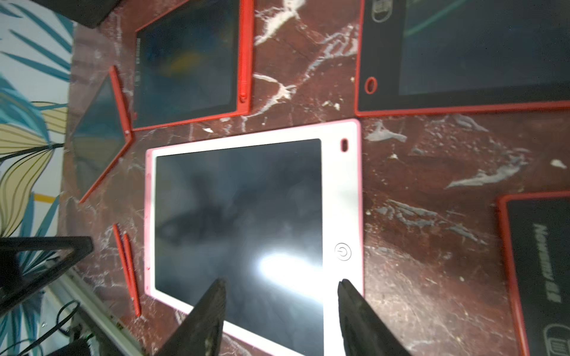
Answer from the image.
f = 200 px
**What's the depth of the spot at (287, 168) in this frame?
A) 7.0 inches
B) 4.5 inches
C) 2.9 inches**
A

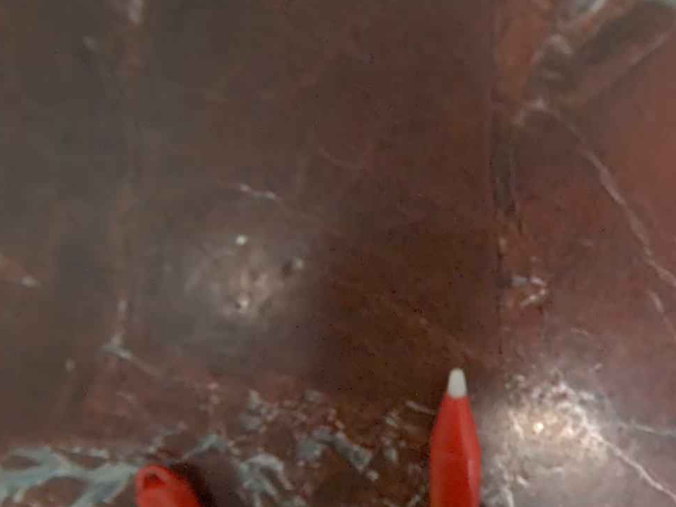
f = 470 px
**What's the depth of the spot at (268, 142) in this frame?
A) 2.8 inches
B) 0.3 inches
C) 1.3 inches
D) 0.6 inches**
A

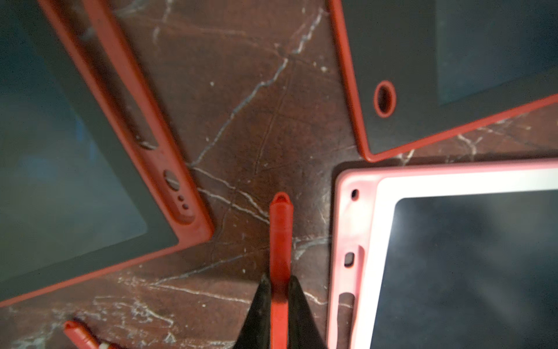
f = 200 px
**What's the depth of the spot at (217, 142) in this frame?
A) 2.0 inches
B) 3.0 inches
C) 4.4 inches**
B

